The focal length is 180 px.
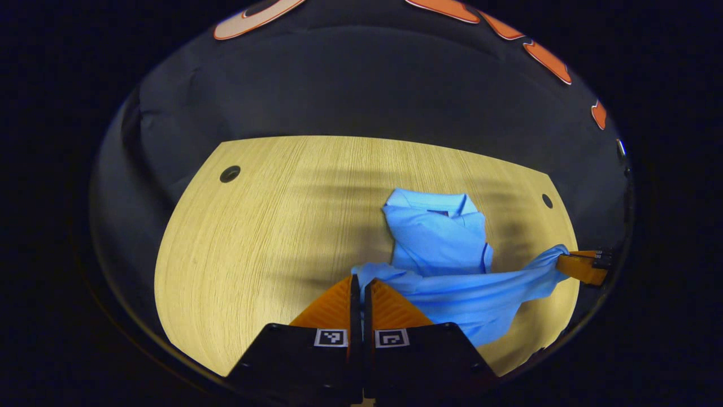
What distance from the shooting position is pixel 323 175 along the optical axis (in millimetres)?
288

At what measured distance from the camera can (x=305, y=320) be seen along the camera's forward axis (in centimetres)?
7.5

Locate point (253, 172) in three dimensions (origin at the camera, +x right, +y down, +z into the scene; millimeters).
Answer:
(-203, -75, 290)

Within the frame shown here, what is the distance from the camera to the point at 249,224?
23.5 centimetres

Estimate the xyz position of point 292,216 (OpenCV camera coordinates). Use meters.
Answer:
(-0.100, 0.013, 0.246)

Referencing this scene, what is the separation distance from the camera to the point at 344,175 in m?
0.29

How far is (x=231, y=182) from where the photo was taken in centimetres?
27.8

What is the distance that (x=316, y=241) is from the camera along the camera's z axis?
22.7cm

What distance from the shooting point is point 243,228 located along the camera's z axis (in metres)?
0.23

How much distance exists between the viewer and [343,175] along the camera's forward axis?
289mm

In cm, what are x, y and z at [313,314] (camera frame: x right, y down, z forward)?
(-2.6, 6.7, 8.1)

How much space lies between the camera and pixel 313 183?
0.914ft
